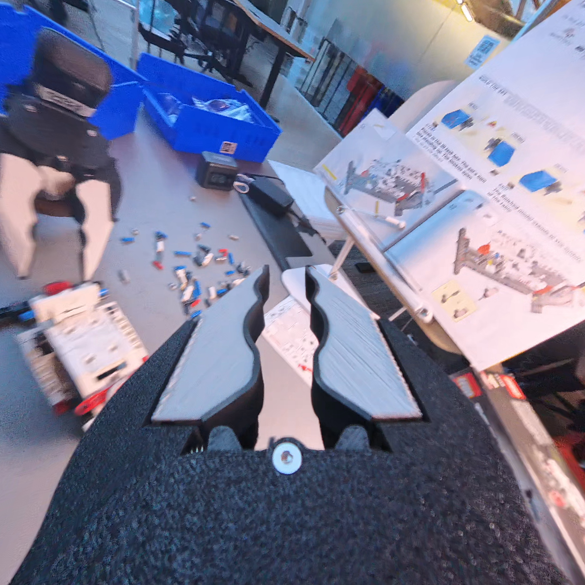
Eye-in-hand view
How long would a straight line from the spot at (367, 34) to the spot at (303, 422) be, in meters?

approx. 5.70 meters

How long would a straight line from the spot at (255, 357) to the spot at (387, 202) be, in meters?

approx. 0.36 meters

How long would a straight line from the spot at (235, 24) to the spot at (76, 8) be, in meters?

approx. 1.60 meters

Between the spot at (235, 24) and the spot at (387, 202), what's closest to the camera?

the spot at (387, 202)

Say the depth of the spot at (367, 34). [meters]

approx. 4.02 meters

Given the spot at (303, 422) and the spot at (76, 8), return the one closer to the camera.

the spot at (303, 422)

